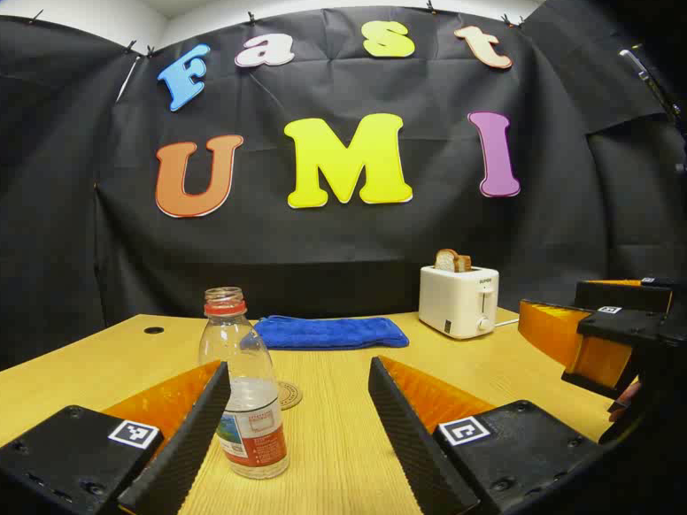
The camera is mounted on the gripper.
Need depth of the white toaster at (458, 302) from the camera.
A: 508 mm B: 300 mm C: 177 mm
A
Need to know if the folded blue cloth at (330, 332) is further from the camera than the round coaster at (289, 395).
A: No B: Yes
B
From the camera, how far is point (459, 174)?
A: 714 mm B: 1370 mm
A
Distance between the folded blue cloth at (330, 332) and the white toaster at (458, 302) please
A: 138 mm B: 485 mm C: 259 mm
C
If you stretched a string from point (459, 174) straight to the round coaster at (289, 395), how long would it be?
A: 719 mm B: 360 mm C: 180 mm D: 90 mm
A
